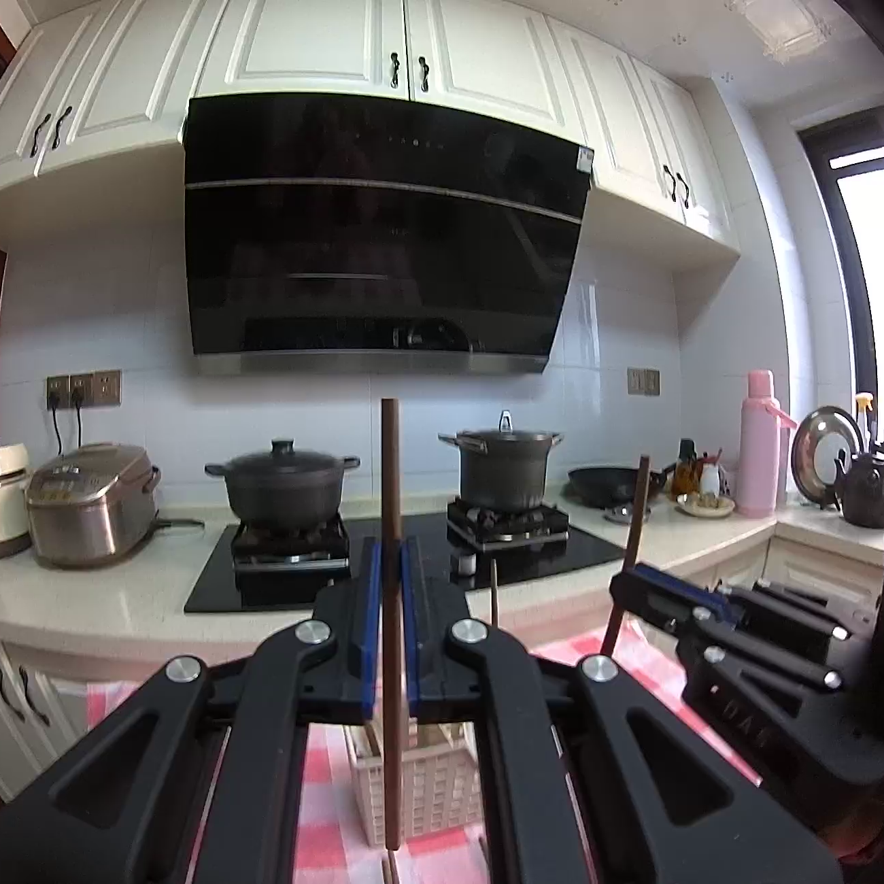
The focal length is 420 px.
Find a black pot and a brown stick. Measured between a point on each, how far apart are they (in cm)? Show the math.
Black pot: pixel (281, 489), depth ≈ 69.9 cm
Brown stick: pixel (629, 559), depth ≈ 16.7 cm
Offset across the image ≈ 29.7 cm
Depth offset = 69.9 - 16.7 = 53.2 cm
Distance = sqrt(offset across the image^2 + depth offset^2) = sqrt(29.7^2 + 53.2^2) = 60.9 cm
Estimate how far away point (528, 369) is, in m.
1.083
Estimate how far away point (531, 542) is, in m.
0.809
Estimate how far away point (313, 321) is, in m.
0.896
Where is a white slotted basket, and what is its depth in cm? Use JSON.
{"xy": [440, 778], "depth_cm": 25.0}
